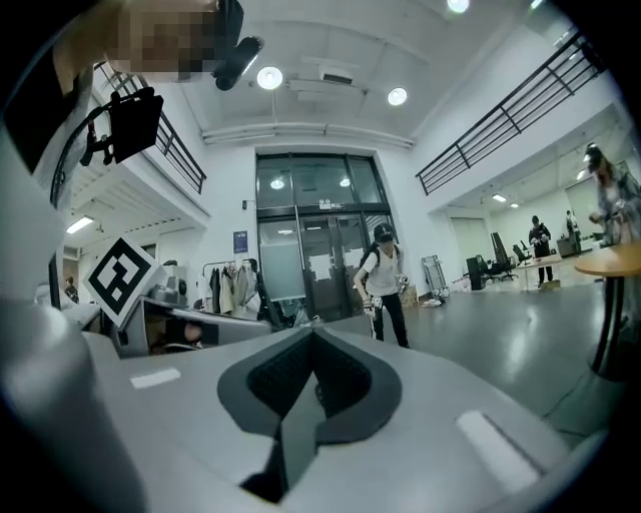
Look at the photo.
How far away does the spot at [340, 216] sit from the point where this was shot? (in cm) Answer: 358
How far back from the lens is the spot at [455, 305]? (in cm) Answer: 233
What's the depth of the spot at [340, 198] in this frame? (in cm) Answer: 373
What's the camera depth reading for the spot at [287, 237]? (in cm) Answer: 329
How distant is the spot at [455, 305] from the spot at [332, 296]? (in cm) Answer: 261
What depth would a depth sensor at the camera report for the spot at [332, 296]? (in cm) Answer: 322
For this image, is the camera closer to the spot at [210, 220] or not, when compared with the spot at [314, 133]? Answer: yes
